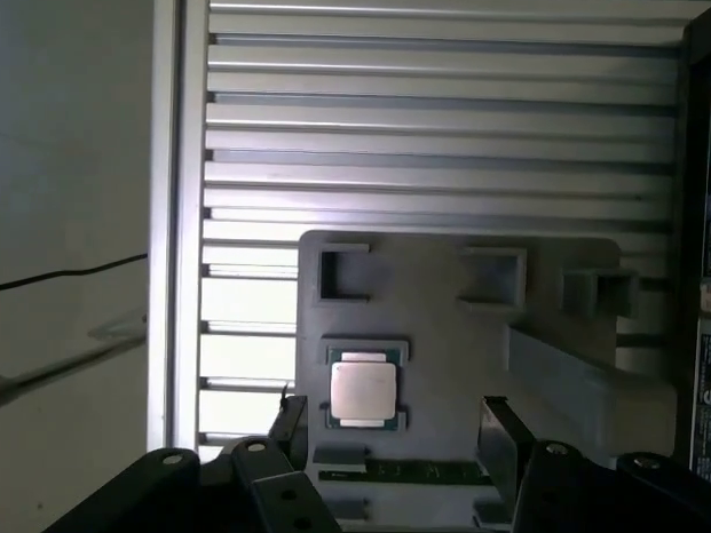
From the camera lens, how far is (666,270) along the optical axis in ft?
1.011

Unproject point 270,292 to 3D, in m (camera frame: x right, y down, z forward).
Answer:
(-0.059, 0.018, 0.315)

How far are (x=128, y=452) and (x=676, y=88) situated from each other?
1337 mm

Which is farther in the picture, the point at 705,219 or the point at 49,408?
the point at 49,408

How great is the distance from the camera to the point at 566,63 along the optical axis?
307 mm

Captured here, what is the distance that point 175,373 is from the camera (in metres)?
0.317

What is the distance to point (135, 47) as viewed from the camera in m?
1.166

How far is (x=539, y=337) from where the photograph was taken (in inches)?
10.39

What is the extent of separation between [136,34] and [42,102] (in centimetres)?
30.1

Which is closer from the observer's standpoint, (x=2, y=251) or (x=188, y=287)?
(x=188, y=287)

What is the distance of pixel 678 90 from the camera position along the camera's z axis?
0.991 feet

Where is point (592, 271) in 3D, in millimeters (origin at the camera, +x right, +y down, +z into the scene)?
(142, 3, 268)

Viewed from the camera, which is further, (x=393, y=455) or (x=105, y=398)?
(x=105, y=398)

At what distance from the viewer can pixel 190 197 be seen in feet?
1.030

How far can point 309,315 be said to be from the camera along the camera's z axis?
12.09 inches

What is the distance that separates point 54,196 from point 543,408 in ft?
4.238

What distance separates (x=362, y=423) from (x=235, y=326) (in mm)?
110

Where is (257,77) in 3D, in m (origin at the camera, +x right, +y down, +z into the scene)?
(-0.068, -0.130, 0.312)

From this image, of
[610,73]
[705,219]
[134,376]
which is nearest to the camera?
[705,219]

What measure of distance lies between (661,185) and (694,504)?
28.6 centimetres

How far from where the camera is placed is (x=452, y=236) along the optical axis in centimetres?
30.5

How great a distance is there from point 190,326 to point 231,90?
0.166 m

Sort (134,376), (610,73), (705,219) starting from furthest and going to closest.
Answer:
(134,376)
(610,73)
(705,219)
